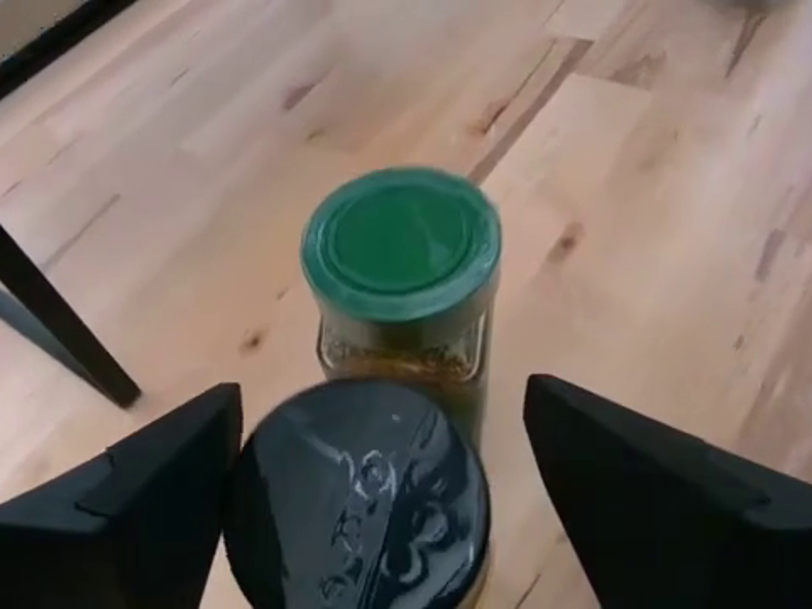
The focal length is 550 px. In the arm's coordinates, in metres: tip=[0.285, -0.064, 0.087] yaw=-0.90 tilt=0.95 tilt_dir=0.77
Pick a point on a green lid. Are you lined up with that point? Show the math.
Green lid: at (403, 273)
Where the gripper would land if it went straight down: (379, 405)
Gap right in the image ≈ 0.007 m
Gap up in the image ≈ 0.025 m
Image right, in the arm's axes = (cos(yaw), sin(yaw)) = (cos(-0.90), sin(-0.90)) = (0.622, -0.783)
Image up, in the arm's axes = (-sin(yaw), cos(yaw)) = (0.783, 0.622)
Move = gap right · image right + gap up · image up = 0.007 · (0.622, -0.783) + 0.025 · (0.783, 0.622) = (0.024, 0.010) m
New position = tip + move = (0.285, -0.064) + (0.024, 0.010) = (0.309, -0.054) m
Length of the move = √(0.024² + 0.010²) = 0.026 m
Lined up (within 0.02 m)? 0.026 ≥ 0.02, so no
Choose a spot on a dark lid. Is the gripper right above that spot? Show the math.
Dark lid: at (357, 501)
Where the gripper would land if it went straight down: (379, 405)
Gap right in the image ≈ -0.004 m
Gap up in the image ≈ -0.023 m
Image right, in the arm's axes = (cos(yaw), sin(yaw)) = (cos(-0.90), sin(-0.90)) = (0.622, -0.783)
Image up, in the arm's axes = (-sin(yaw), cos(yaw)) = (0.783, 0.622)
Move = gap right · image right + gap up · image up = -0.004 · (0.622, -0.783) + (-0.023) · (0.783, 0.622) = (-0.020, -0.011) m
New position = tip + move = (0.285, -0.064) + (-0.020, -0.011) = (0.265, -0.075) m
Length of the move = √((-0.020)² + (-0.011)²) = 0.023 m
Lined up (within 0.02 m)? 0.023 ≥ 0.02, so no
